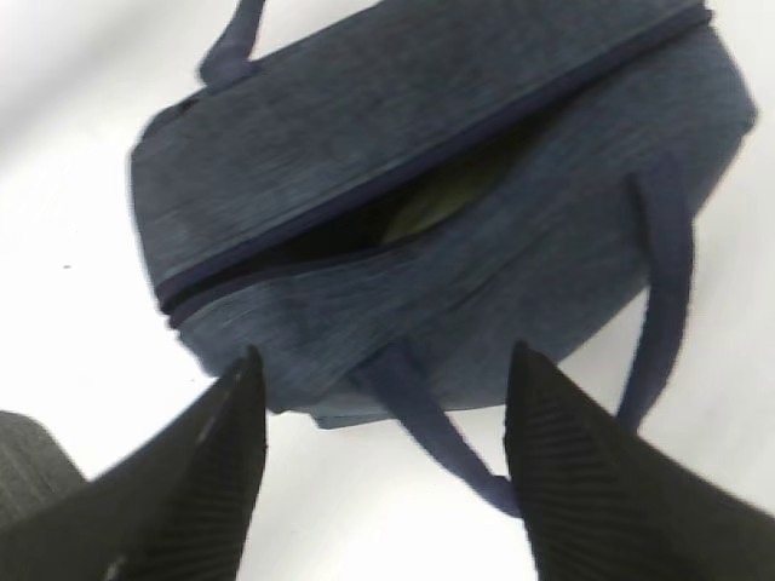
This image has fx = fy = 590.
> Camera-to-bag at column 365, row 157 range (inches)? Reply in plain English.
7.7in, roughly.
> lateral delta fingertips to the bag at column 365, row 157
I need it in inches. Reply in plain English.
I'd say 0.2in left.
